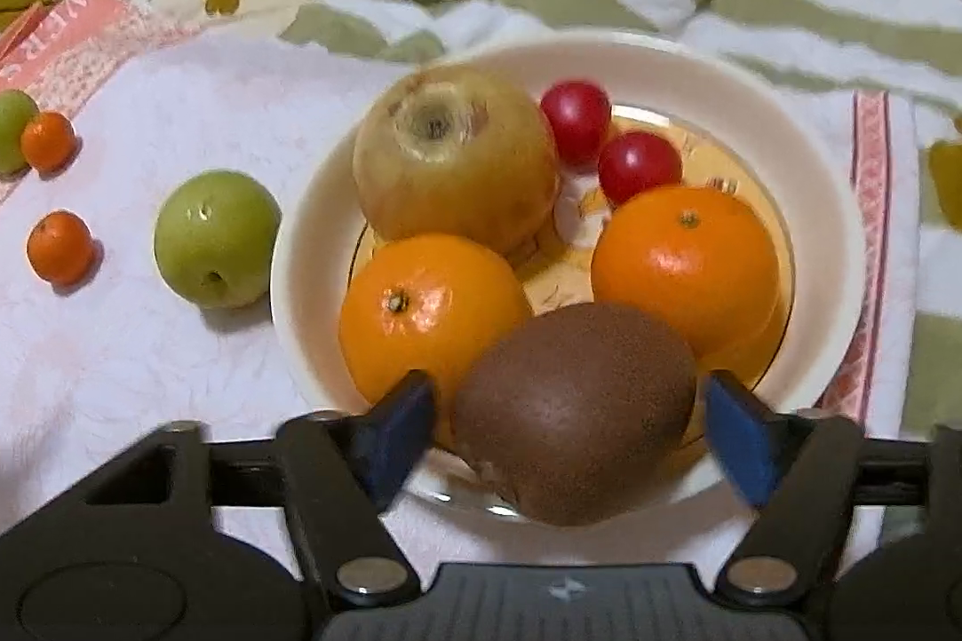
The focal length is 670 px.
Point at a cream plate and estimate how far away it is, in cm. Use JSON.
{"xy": [725, 114], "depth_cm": 25.9}
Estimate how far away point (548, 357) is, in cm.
13.2
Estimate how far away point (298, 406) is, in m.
0.217
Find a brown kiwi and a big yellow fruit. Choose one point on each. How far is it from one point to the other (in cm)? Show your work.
Brown kiwi: pixel (567, 415), depth ≈ 12.3 cm
Big yellow fruit: pixel (454, 151), depth ≈ 20.4 cm
Gap across the image ≈ 6.9 cm
Depth gap = 20.4 - 12.3 = 8.1 cm
Distance = sqrt(gap across the image^2 + depth gap^2) = sqrt(6.9^2 + 8.1^2) = 10.6 cm
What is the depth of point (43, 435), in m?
0.211
